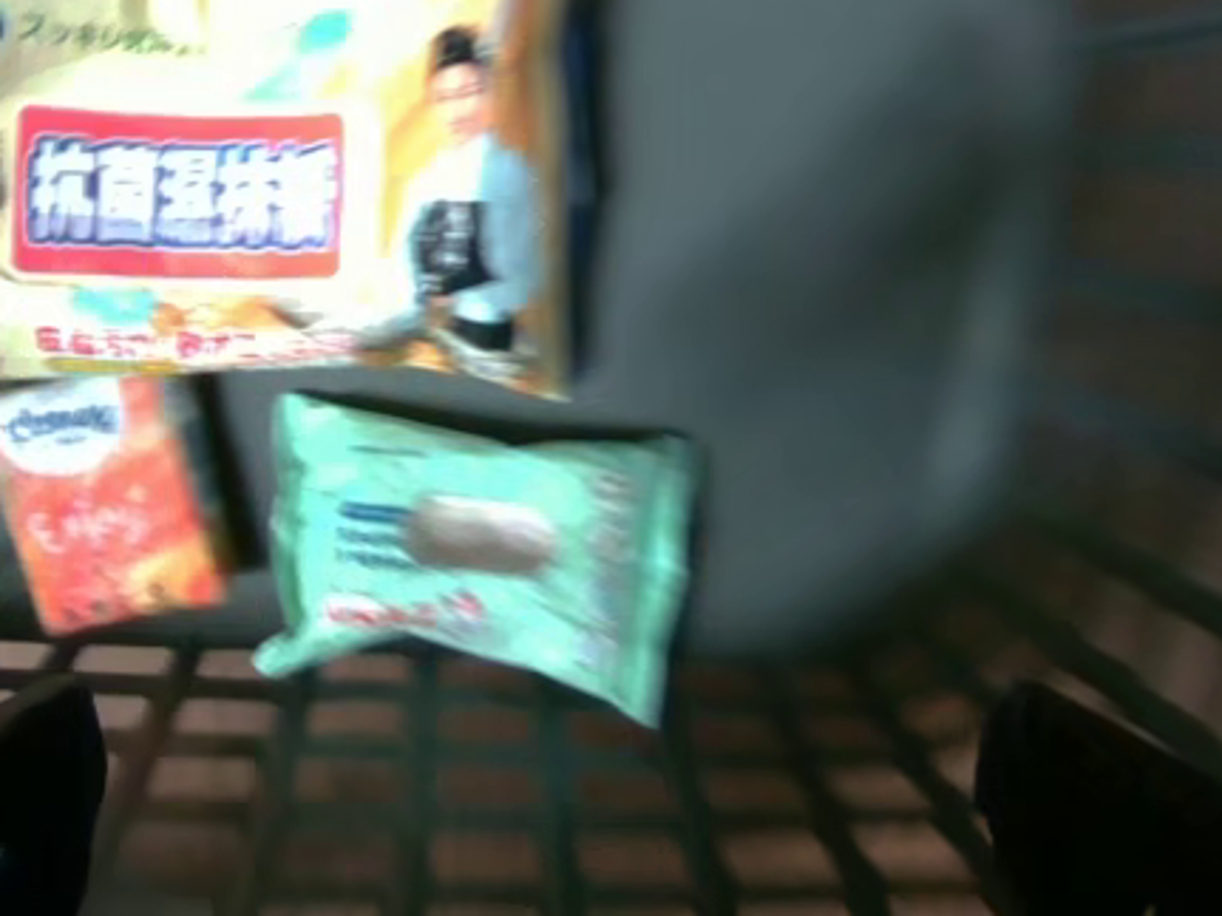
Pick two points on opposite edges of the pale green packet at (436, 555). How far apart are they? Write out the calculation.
Physical span ~ 12.2 cm
Edges: (273, 536), (685, 584)
Span in the image = sqrt((685 - 273)**2 + (584 - 536)**2) = 415 px
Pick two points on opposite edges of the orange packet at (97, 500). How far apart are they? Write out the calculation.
Physical span ~ 5.5 cm
Edges: (8, 519), (207, 478)
Span in the image = sqrt((207 - 8)**2 + (519 - 478)**2) = 203 px
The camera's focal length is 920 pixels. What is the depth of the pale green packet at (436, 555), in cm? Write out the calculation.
Depth = focal length * physical span / span in the image = 920 * 12.2 / 415 = 27.0 cm
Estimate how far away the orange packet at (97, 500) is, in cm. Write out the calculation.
Depth = focal length * physical span / span in the image = 920 * 5.5 / 203 = 24.9 cm
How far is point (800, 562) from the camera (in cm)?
30.0
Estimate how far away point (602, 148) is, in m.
0.27
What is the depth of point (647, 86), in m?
0.26
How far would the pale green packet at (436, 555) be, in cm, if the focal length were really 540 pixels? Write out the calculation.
Depth = focal length * physical span / span in the image = 540 * 12.2 / 415 = 15.9 cm
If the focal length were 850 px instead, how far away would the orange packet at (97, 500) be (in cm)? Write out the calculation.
Depth = focal length * physical span / span in the image = 850 * 5.5 / 203 = 23.0 cm
